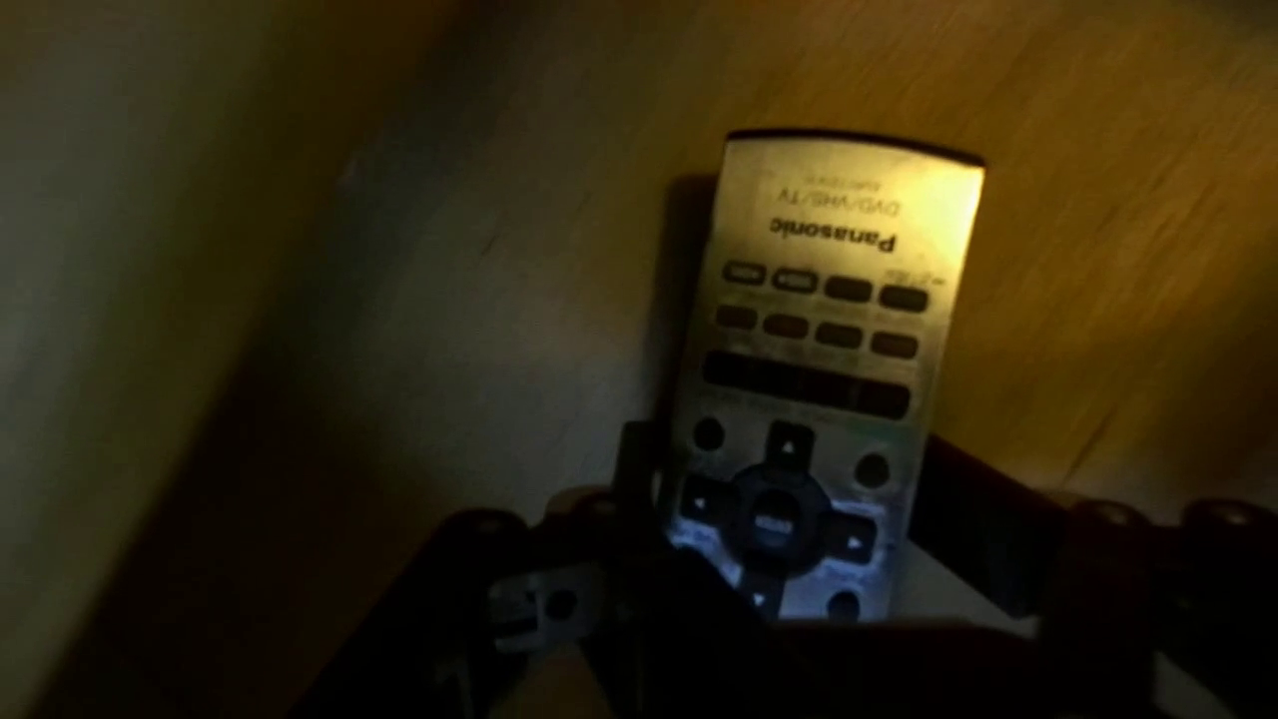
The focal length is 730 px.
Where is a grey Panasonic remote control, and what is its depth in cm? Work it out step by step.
Location: (845, 208)
Edges: (686, 349), (932, 399)
Size in the image = sqrt((932 - 686)**2 + (399 - 349)**2) = 251 px
Actual size ~ 4.7 cm
Depth = focal length * actual size / size in the image = 730 * 4.7 / 251 = 13.7 cm
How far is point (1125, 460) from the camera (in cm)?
15.1
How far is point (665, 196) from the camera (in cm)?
17.6
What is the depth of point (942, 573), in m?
0.159
